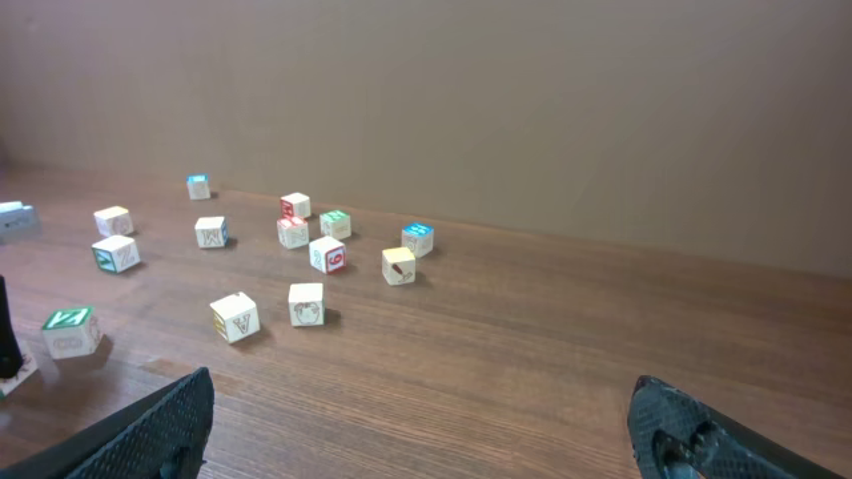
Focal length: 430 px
In this image, the green-and-white cube at pixel (72, 334) sits on the gripper's left.
